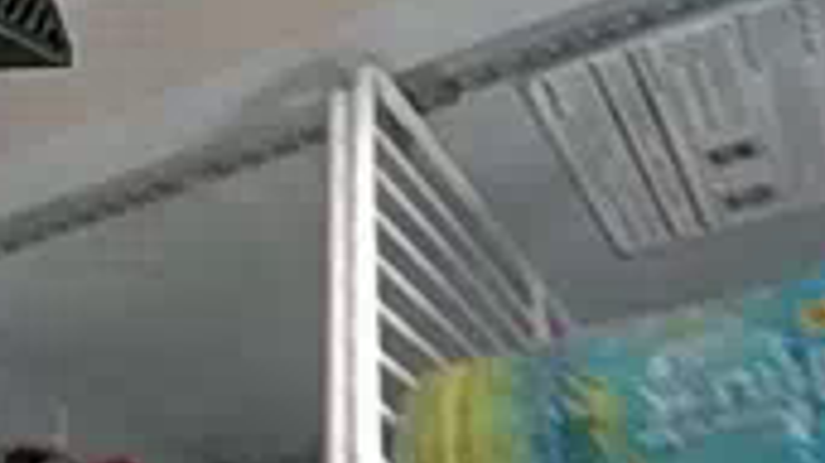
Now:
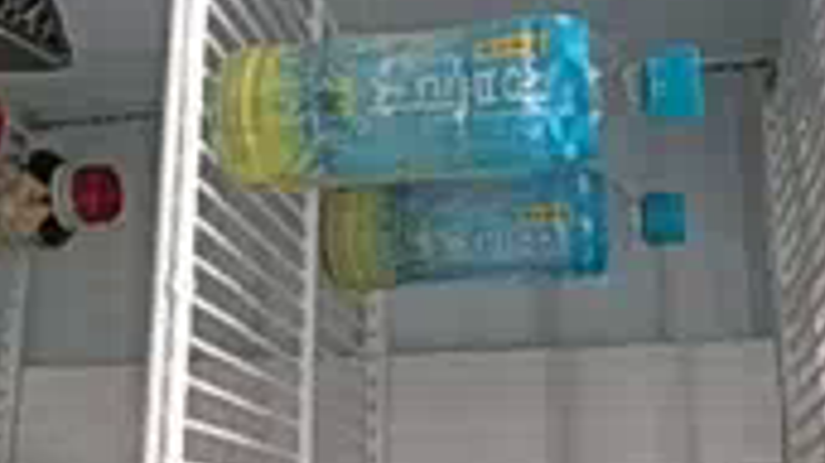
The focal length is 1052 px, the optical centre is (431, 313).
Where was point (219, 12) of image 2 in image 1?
[398, 321]
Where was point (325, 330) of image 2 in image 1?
out of view
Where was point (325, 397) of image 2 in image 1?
out of view
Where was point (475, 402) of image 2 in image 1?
out of view
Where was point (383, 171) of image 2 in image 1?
out of view
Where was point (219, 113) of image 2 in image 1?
out of view
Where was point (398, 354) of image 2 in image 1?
out of view
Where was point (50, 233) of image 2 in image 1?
out of view
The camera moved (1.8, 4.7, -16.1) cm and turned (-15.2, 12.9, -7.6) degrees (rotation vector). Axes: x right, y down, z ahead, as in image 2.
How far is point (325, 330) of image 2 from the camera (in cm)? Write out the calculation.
In image 1: out of view, so can't triangulate
Depth ≈ 68.1 cm
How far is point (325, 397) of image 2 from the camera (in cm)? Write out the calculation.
In image 1: out of view, so can't triangulate
Depth ≈ 69.3 cm
